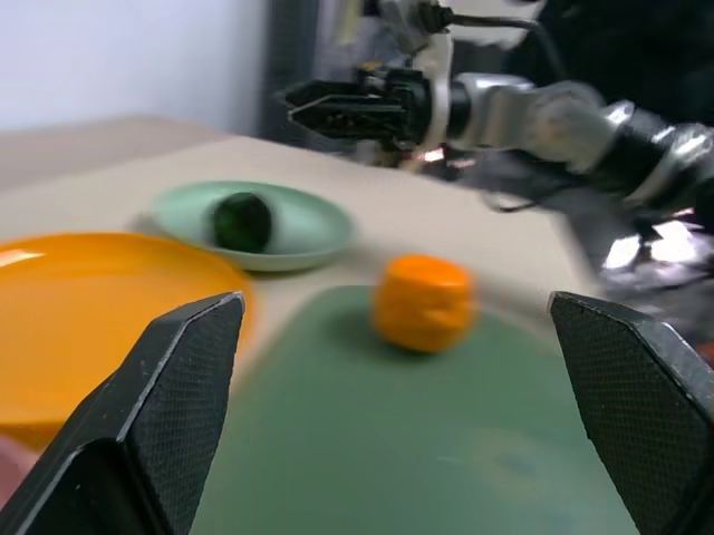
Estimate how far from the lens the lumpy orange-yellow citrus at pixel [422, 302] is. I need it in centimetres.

It's about 28.1 centimetres away.

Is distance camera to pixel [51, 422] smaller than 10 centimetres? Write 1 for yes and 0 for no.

0

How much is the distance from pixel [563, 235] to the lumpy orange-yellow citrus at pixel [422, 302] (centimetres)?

Estimated: 43.8 centimetres.

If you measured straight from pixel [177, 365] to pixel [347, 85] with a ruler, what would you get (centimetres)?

I'd say 30.9 centimetres.

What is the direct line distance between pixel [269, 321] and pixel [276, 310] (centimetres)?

Close to 1.6 centimetres.

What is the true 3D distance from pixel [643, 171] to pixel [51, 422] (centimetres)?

Close to 39.7 centimetres.

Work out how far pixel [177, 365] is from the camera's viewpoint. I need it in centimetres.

6.8 centimetres, roughly.

